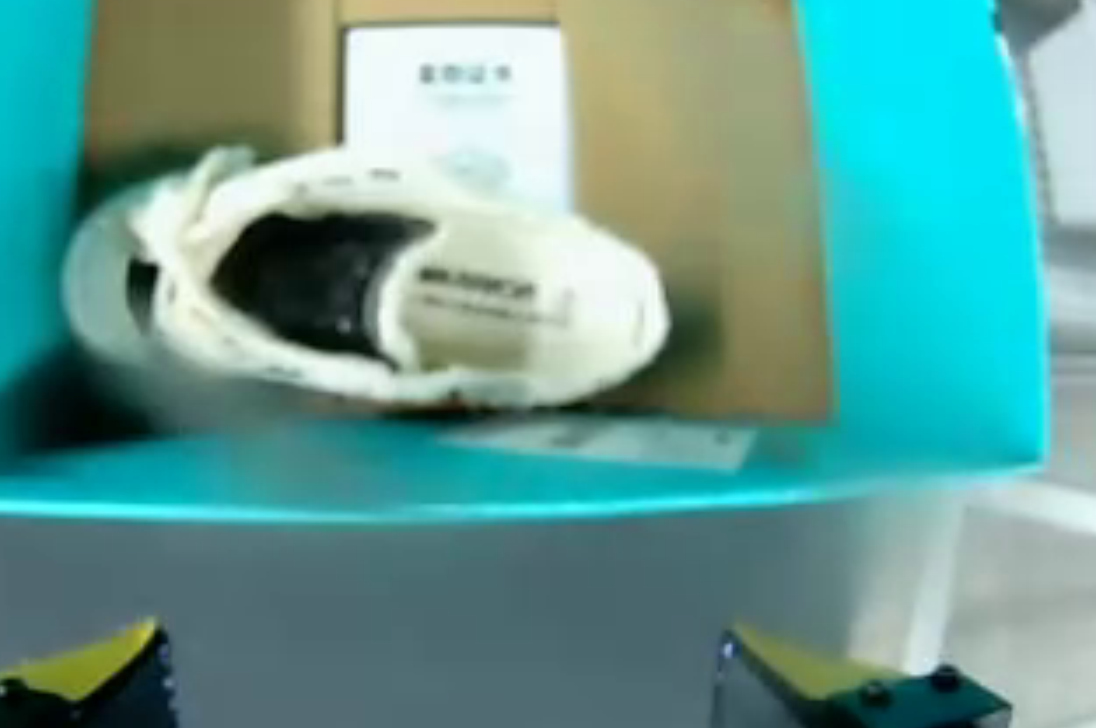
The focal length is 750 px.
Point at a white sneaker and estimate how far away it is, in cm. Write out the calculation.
Position in the image: (334, 271)
Edge pixels: (348, 398), (389, 163)
Size in the image = √((389 - 348)² + (398 - 163)²) = 239 px
True size ≈ 8.3 cm
Distance from the camera = focal length × true size / size in the image = 750 × 8.3 / 239 = 26.0 cm
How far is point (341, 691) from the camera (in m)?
0.349
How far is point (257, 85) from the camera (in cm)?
34.4
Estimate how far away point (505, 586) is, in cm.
34.9
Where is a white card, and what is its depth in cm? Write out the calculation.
Position in the image: (460, 96)
Edge pixels: (344, 117), (569, 117)
Size in the image = 569 - 344 = 225 px
True size ≈ 11.0 cm
Distance from the camera = focal length × true size / size in the image = 750 × 11.0 / 225 = 36.7 cm
